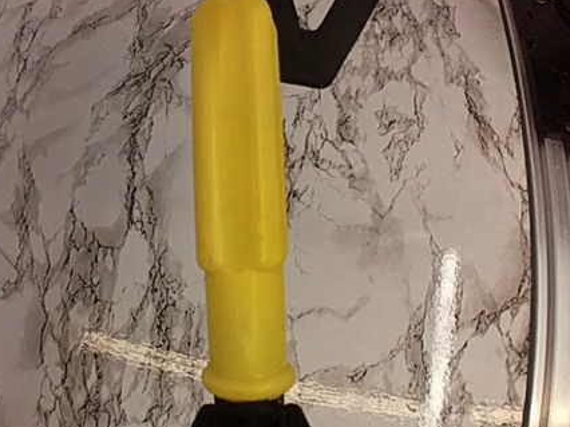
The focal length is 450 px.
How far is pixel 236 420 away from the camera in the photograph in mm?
82

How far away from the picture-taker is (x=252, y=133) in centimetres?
7.9

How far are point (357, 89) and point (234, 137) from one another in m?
0.317

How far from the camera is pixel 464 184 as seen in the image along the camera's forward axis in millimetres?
342

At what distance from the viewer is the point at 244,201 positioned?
0.079 meters

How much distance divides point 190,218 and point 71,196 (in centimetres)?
10.1

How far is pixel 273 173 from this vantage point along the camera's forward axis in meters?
0.081

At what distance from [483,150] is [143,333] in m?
0.302

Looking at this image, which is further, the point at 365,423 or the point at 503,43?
the point at 503,43

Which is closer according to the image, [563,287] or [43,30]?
[563,287]

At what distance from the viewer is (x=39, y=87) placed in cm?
37.1

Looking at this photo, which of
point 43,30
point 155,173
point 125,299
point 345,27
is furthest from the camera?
point 43,30

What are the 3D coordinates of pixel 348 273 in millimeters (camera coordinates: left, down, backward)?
(-45, 42, -313)

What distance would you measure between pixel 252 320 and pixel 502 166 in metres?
0.333

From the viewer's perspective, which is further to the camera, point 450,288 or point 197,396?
point 450,288

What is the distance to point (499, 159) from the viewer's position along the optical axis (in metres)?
0.352

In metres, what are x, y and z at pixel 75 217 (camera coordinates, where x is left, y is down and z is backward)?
(0.161, 0.004, -0.323)

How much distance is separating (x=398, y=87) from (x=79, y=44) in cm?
30.7

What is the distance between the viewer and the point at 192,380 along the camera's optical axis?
282 millimetres

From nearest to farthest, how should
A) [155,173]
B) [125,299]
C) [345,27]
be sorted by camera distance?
[345,27] → [125,299] → [155,173]

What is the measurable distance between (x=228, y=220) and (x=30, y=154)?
1.115 feet

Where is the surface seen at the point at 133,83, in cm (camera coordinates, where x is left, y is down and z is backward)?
(13.4, -11.4, -37.2)

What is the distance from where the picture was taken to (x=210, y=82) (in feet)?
0.259
